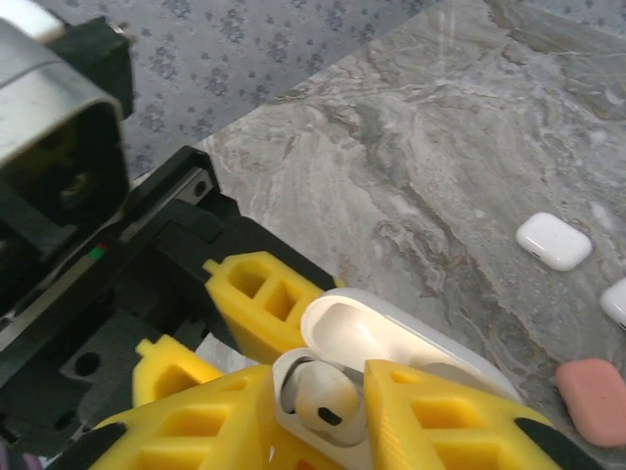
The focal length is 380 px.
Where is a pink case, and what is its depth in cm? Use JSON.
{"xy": [592, 399], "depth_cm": 28.1}
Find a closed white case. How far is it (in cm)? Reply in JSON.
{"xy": [554, 241], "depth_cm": 35.5}
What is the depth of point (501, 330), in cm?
34.1
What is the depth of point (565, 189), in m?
0.403
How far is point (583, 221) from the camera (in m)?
0.380
